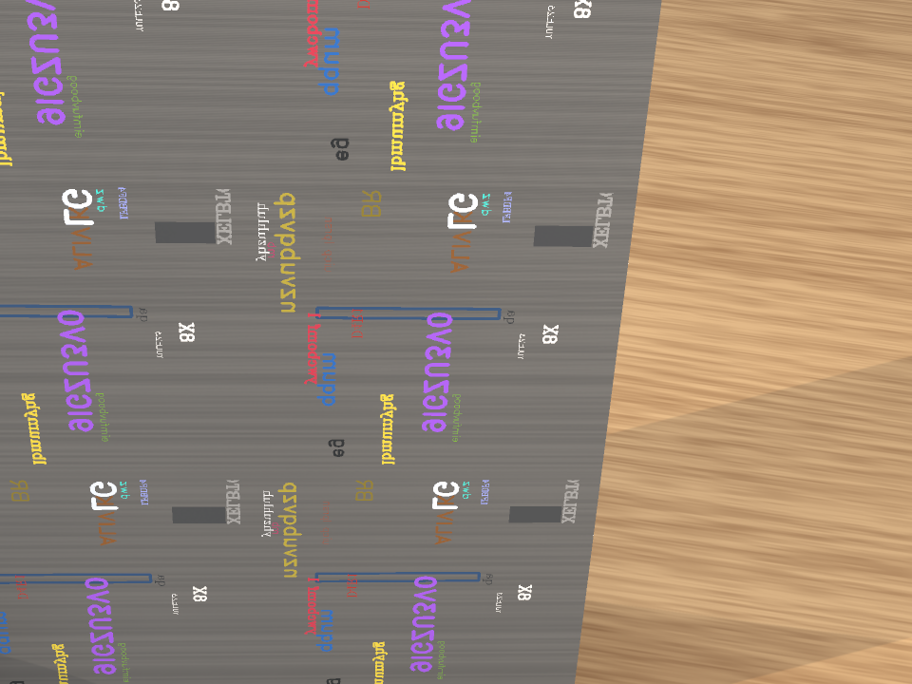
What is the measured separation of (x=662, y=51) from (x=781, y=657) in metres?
0.406

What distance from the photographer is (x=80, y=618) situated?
0.512m

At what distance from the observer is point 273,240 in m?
0.439

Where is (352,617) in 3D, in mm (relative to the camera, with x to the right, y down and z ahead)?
(-29, 79, 518)

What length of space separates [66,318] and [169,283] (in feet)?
0.091

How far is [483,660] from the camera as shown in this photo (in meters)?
0.532

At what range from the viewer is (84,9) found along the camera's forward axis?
40.0cm

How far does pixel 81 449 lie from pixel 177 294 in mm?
57

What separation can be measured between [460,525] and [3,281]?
5.54 inches

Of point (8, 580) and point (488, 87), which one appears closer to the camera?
point (488, 87)

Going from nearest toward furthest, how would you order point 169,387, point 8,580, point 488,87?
point 488,87
point 169,387
point 8,580

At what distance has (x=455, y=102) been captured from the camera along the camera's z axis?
0.419 metres

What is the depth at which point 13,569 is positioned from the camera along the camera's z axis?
1.639ft

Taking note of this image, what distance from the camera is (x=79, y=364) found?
459mm

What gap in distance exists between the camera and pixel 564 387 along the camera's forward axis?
1.548 ft

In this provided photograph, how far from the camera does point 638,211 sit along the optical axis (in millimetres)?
784

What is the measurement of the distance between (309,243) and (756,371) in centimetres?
29.9

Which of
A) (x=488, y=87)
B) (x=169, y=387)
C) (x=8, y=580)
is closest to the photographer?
(x=488, y=87)

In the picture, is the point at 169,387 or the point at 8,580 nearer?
the point at 169,387

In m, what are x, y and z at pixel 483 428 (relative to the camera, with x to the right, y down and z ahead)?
(0.007, 0.023, 0.479)

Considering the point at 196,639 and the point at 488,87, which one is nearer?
the point at 488,87

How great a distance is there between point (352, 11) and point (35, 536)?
0.586 ft

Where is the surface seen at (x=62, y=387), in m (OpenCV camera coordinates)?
(-0.100, 0.011, 0.463)
